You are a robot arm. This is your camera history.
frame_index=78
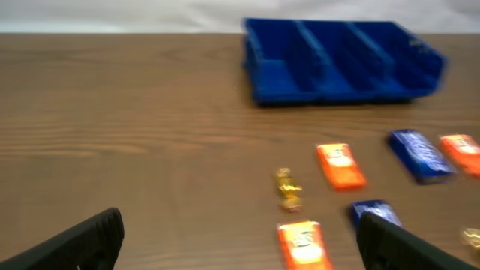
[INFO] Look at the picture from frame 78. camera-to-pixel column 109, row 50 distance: 0.477 m
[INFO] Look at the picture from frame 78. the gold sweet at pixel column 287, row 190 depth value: 0.275 m
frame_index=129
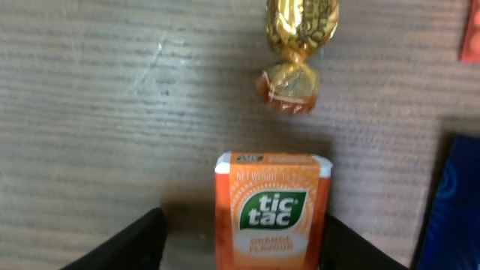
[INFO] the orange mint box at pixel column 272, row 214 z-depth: 0.077 m
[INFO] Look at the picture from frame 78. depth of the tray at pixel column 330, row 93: 0.366 m
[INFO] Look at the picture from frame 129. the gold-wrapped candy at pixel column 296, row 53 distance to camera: 0.071 m
